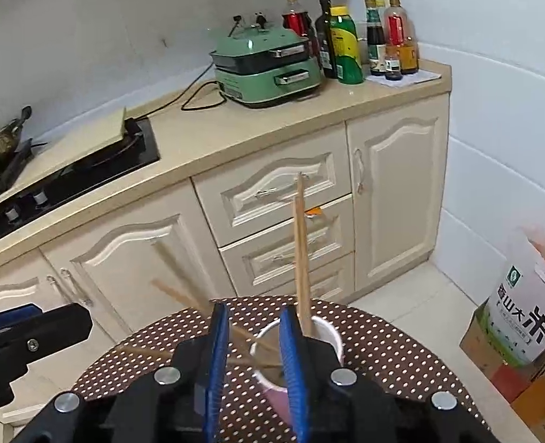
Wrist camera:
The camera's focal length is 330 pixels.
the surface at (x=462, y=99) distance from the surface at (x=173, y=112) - 91.4cm
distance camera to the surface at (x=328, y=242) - 97.7cm
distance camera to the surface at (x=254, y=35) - 78.8cm
